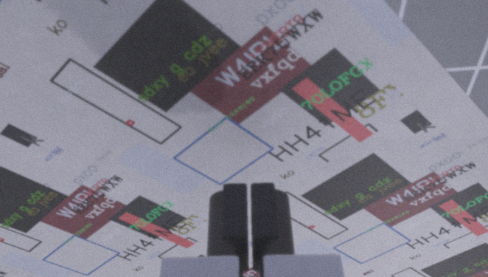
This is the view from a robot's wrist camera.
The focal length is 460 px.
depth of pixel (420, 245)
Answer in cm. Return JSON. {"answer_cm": 20.8}
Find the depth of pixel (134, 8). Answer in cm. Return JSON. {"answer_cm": 11.5}
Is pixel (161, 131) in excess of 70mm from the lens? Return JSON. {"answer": true}
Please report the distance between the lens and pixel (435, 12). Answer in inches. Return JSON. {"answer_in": 4.8}
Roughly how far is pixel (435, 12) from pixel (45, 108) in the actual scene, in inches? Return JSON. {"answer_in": 4.5}
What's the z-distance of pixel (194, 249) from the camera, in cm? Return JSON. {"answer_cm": 20.1}
